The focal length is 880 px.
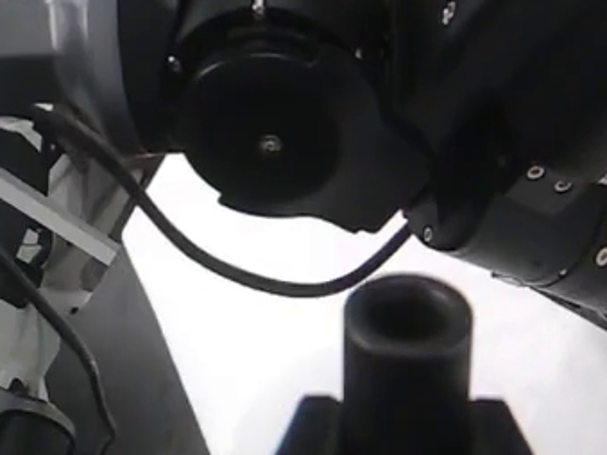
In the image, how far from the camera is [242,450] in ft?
1.762

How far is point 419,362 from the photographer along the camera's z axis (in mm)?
99

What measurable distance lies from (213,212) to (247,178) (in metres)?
0.445

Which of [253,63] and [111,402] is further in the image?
[111,402]

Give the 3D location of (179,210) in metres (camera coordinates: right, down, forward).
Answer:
(-0.093, -0.013, 0.698)

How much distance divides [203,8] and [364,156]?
0.051 m

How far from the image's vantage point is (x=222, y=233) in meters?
0.645

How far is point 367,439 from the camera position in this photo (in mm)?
104

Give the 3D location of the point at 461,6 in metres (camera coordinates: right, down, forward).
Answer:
(0.034, -0.048, 0.186)

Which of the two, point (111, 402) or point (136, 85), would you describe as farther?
point (111, 402)

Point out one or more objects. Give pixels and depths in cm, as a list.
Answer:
- black sleeve (403,448): 10.2 cm

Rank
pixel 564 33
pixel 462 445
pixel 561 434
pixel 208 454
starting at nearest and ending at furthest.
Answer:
pixel 462 445, pixel 564 33, pixel 561 434, pixel 208 454

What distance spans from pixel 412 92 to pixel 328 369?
1.078 feet

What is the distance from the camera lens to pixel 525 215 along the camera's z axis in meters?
0.225

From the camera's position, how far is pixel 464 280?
0.447 metres

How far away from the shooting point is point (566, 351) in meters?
0.391

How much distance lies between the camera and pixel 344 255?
541mm

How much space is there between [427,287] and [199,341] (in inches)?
20.27
